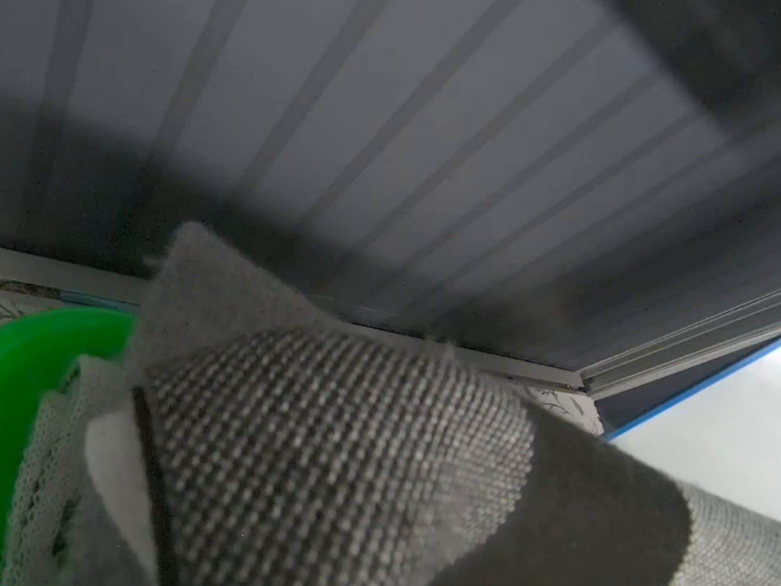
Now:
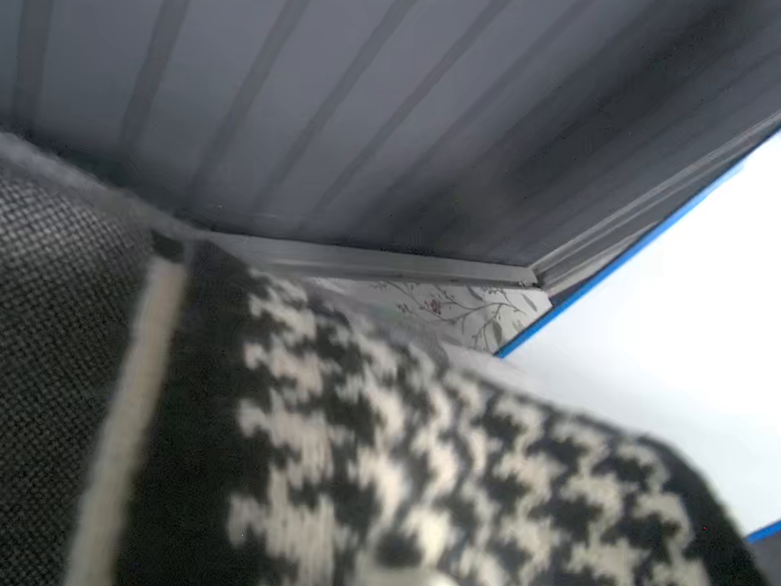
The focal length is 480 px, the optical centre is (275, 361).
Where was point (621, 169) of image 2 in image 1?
[672, 303]
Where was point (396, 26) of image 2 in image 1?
[507, 194]
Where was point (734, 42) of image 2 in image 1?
[780, 223]
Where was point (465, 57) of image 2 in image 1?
[555, 216]
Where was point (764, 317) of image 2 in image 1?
out of view
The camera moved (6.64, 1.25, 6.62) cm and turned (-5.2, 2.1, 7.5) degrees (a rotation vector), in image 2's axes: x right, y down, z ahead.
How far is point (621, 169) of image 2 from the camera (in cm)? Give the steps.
Same point in image 1: (672, 303)
Lens distortion: small, but non-square pixels can throw off triangulation
Depth by eye ≈ 47.3 cm
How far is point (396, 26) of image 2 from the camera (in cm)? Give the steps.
Same point in image 1: (507, 194)
Lens distortion: small, but non-square pixels can throw off triangulation
Depth by eye ≈ 26.4 cm
